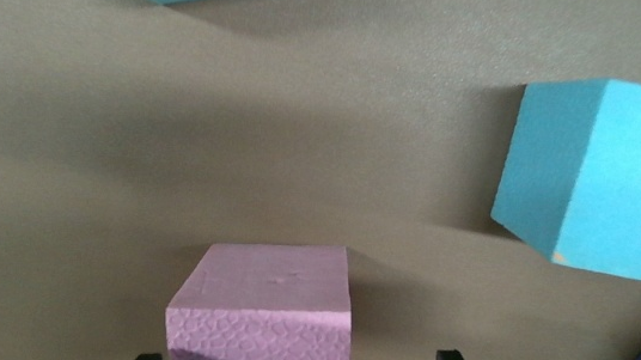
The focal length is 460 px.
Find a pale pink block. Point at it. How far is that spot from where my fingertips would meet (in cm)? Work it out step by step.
Where the fingertips would meet: pixel (301, 358), depth ≈ 16.4 cm
Pale pink block: pixel (260, 357), depth ≈ 14.0 cm
Forward = object depth - fingertip depth = 14.0 - 16.4 = -2.4 cm
Right of the fingertips ≈ -1.1 cm
Down from the fingertips ≈ -0.9 cm
Straight-line distance = sqrt(forward^2 + right^2 + down^2) = sqrt((-2.4)^2 + (-1.1)^2 + (-0.9)^2) = 2.8 cm
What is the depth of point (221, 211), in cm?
20.0
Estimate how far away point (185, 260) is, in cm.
20.4
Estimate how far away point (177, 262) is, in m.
0.205
